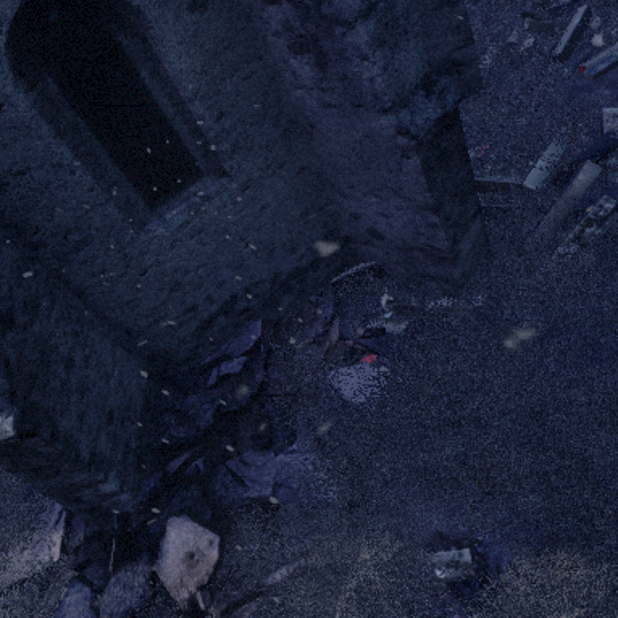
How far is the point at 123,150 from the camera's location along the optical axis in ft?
13.8

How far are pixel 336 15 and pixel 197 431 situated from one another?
362cm

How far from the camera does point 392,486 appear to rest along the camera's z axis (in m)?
4.46

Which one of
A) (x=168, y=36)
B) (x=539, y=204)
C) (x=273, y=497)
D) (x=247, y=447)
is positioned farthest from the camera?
(x=539, y=204)

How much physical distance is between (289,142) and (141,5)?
1.66 meters

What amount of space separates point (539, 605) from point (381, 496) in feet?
4.15

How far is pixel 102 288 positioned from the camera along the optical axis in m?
4.73

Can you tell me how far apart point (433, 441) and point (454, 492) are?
481 millimetres

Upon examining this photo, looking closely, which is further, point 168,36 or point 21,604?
point 21,604

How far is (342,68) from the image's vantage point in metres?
3.77

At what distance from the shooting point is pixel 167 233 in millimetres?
4698

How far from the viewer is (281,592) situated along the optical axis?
13.2 feet

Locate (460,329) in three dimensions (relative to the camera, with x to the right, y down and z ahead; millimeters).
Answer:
(1436, 180, 4905)

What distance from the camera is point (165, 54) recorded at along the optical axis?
3837 millimetres

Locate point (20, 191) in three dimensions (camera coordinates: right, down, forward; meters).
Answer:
(-2.24, -0.93, 3.96)

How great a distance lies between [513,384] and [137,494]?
335 cm

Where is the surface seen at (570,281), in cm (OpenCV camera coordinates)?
(236, -26, 464)

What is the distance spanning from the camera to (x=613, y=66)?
23.0 feet

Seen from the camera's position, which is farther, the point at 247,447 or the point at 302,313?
the point at 302,313

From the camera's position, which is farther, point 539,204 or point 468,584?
point 539,204

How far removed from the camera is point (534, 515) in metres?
3.71

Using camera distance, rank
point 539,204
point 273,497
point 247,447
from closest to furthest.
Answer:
point 273,497 < point 247,447 < point 539,204

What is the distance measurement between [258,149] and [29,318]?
7.75ft
